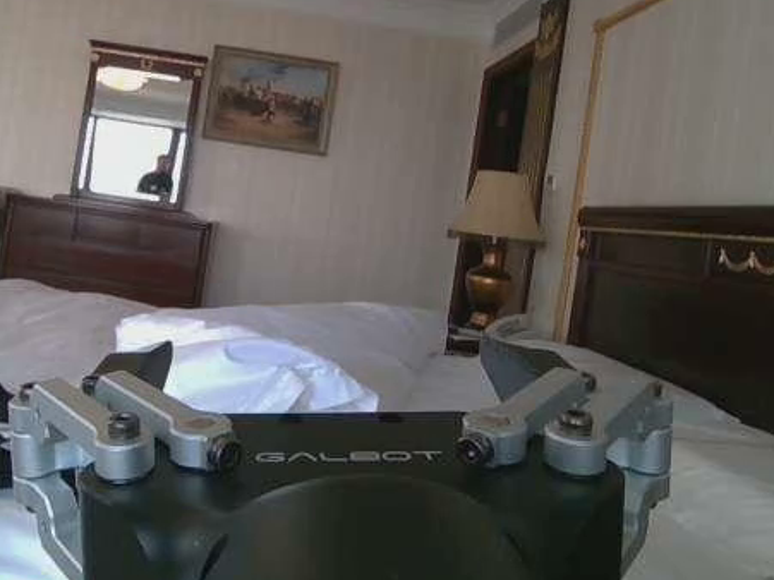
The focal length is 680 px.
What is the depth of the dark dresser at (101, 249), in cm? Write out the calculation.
True size ≈ 110.7 cm
Edges: (4, 236), (205, 264)
Size in the image = √((205 − 4)² + (264 − 236)²) = 203 px
Distance from the camera = focal length × true size / size in the image = 680 × 110.7 / 203 = 370.8 cm
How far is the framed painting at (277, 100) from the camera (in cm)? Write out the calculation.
True size ≈ 76.4 cm
Edges: (209, 91), (332, 109)
Size in the image = √((332 − 209)² + (109 − 91)²) = 124 px
Distance from the camera = focal length × true size / size in the image = 680 × 76.4 / 124 = 419.0 cm
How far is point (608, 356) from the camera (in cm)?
227.5
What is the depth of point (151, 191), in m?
4.142
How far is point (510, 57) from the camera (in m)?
3.747
